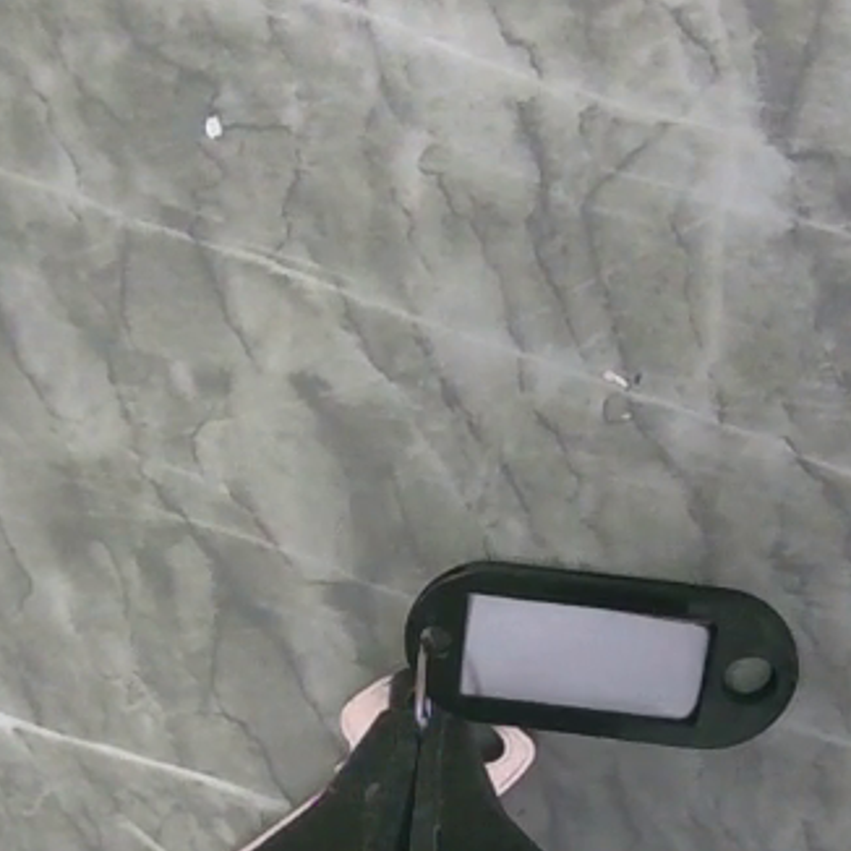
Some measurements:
Check the length of the black-rimmed key. 4.9cm
Width across the black-rimmed key, please. 2.1cm
